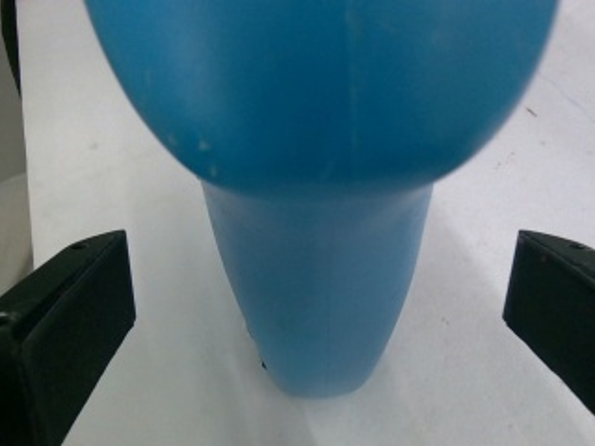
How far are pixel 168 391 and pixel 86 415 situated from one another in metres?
0.034

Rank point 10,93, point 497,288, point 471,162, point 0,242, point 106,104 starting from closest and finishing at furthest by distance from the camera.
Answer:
point 497,288 → point 471,162 → point 106,104 → point 0,242 → point 10,93

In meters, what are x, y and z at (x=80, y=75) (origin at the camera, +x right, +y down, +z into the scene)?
(-0.147, -0.100, 0.265)

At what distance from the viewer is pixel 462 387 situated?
6.27 inches

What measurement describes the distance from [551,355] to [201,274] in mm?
141

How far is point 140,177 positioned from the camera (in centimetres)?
21.8

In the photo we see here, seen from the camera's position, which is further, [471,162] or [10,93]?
[10,93]

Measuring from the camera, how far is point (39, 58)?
277 millimetres

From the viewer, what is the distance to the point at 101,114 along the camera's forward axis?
245mm

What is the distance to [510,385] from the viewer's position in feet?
0.521

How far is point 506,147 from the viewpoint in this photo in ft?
0.712

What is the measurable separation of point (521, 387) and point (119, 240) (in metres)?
0.156

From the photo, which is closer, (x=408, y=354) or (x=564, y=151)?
(x=408, y=354)

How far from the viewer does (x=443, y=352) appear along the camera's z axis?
16.6cm

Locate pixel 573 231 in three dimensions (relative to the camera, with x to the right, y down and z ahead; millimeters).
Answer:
(127, 4, 191)

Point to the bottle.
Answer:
[318, 186]

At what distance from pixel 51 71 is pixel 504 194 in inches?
11.59

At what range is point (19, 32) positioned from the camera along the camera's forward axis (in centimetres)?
29.6
